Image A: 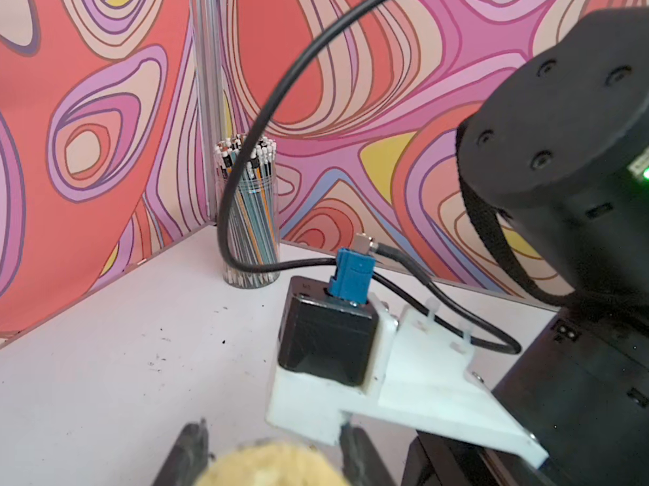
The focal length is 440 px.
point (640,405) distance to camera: 0.165 m
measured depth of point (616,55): 0.141 m
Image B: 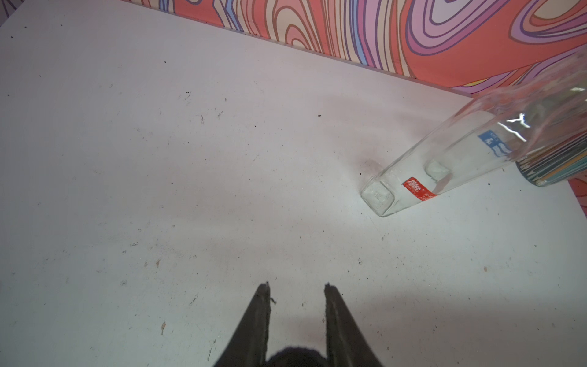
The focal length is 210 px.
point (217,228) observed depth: 0.266 m
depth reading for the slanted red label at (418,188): 0.240 m
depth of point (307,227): 0.293 m
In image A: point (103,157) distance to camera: 0.613 m
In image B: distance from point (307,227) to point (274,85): 0.253 m
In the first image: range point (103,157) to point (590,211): 0.634 m
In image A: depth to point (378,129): 0.677 m
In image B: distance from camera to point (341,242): 0.297 m
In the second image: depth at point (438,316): 0.288 m
